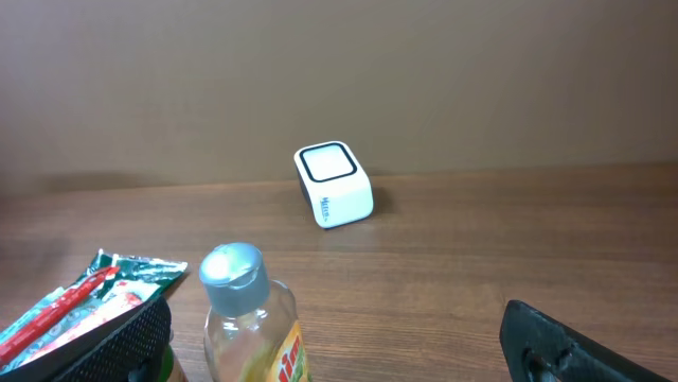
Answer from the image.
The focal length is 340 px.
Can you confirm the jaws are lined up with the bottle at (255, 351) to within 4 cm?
No
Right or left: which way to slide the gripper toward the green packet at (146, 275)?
left
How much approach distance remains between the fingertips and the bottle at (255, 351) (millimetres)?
53
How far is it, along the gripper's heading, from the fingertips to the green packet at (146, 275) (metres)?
0.271
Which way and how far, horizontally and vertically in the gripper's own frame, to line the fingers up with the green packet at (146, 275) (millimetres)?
left: 238, down: 203
